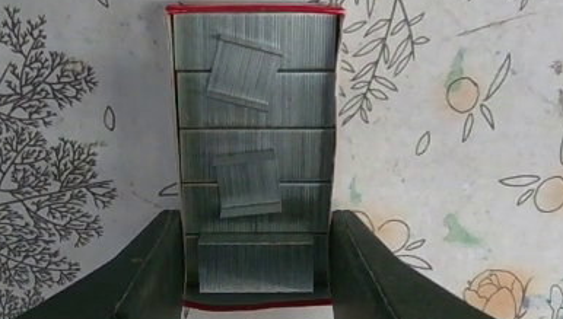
1. i need the depth for the point at <327, 26>
(Unit: millimetres)
approx. 124 mm
2. What's the camera depth reading for the point at <374, 47>, in millimetres?
approx. 142 mm
3. How far does the point at <280, 53> lie from the point of view of this shot, in millimetres?
approx. 126 mm
